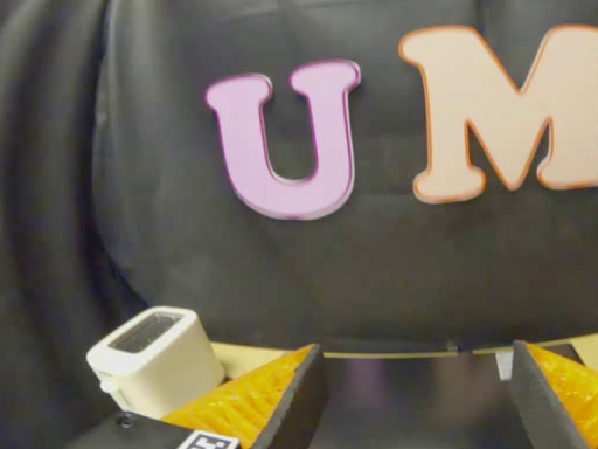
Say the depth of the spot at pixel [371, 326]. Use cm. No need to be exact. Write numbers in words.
Seventy centimetres
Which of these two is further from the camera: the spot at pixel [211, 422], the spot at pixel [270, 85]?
The spot at pixel [270, 85]
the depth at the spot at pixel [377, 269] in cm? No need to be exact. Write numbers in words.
Sixty-six centimetres
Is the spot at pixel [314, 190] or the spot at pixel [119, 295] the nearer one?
The spot at pixel [314, 190]
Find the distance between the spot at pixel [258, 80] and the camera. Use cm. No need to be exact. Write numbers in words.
Sixty-three centimetres
